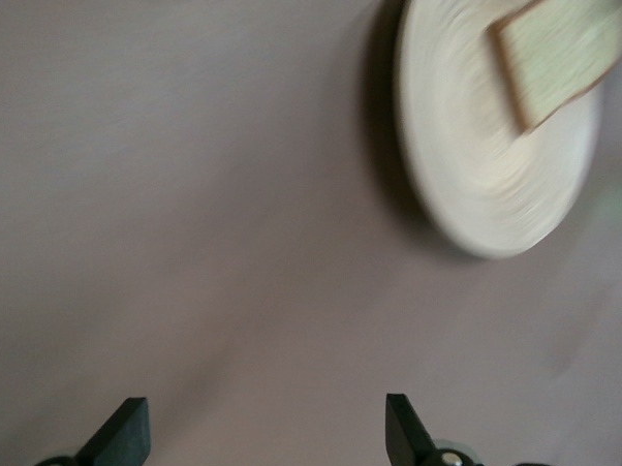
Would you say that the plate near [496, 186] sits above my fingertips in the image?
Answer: yes
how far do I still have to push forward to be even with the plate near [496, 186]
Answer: 262 millimeters
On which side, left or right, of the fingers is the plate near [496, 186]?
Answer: right
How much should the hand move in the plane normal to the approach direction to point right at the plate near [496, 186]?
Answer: 220 millimeters right, then 109 millimeters up
